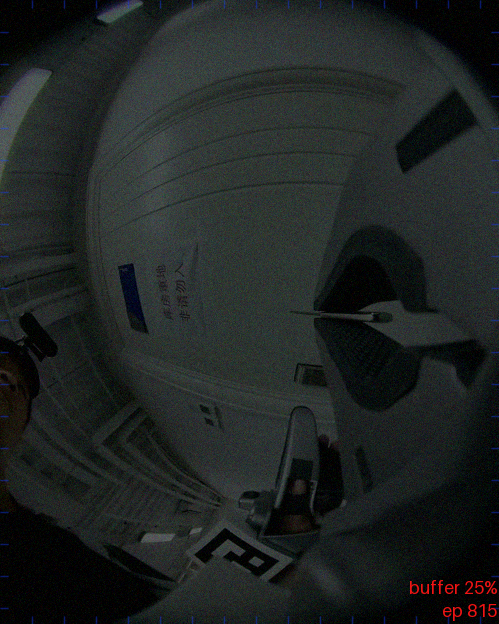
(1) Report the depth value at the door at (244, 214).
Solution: about 300 mm
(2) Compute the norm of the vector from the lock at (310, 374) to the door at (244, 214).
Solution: about 448 mm
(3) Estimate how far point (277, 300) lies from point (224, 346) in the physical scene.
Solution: about 216 mm
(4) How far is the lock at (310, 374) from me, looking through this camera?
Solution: about 373 mm
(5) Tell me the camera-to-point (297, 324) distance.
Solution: about 347 mm
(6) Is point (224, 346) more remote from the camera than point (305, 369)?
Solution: yes
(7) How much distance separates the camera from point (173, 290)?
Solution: about 430 mm
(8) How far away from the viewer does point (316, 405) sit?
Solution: about 400 mm
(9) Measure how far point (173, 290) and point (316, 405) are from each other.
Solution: about 585 mm
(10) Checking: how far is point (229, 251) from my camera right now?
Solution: about 340 mm
